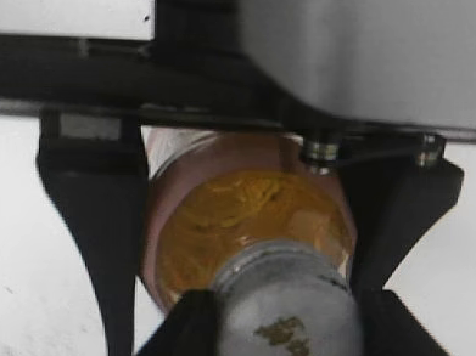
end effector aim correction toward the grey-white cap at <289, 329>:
left 0 cm, up 1 cm
